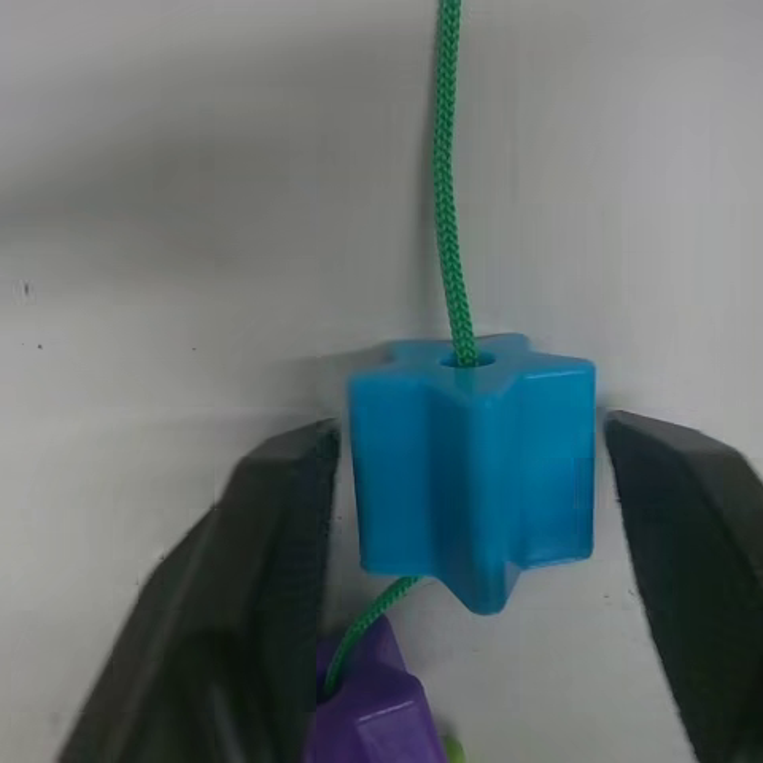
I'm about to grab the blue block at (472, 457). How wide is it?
0.034 m

